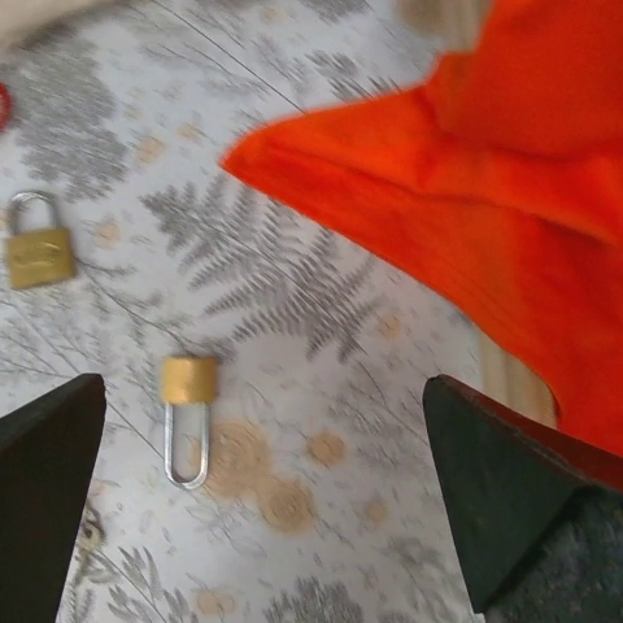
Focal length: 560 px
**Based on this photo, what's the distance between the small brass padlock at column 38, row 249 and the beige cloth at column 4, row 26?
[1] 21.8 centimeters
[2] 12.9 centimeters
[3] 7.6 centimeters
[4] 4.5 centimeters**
[2]

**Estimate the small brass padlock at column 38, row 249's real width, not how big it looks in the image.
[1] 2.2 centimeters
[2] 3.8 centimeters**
[2]

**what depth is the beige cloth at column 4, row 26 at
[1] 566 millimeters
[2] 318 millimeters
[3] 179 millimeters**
[2]

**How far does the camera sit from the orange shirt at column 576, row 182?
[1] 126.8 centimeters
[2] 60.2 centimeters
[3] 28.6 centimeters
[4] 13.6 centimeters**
[3]

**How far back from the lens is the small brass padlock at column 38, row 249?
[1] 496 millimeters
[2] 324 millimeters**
[2]

